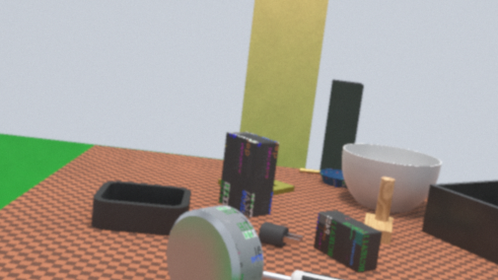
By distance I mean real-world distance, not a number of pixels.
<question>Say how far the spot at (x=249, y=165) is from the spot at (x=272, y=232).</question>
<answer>about 0.121 m</answer>
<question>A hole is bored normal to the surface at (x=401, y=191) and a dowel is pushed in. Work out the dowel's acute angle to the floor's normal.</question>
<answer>about 71 degrees</answer>
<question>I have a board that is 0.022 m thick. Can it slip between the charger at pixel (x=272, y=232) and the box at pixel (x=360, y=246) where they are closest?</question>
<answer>no</answer>
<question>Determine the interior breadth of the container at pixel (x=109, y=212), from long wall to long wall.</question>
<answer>about 0.073 m</answer>
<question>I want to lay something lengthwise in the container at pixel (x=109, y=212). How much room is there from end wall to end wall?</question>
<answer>about 0.086 m</answer>
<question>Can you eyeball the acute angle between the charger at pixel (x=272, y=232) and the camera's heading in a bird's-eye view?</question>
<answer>about 68 degrees</answer>
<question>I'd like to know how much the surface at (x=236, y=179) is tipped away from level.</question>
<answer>about 90 degrees</answer>
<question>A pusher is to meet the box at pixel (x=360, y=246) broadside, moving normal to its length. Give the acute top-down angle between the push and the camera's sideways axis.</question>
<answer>about 33 degrees</answer>
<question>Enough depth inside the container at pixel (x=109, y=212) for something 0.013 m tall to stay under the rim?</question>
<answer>yes</answer>
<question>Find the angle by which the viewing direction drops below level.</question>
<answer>about 10 degrees</answer>
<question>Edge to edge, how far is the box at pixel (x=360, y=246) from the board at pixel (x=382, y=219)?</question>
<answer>about 0.051 m</answer>
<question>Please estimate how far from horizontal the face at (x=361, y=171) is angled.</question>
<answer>about 83 degrees</answer>
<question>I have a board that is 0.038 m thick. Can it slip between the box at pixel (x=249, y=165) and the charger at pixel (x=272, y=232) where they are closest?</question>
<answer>yes</answer>
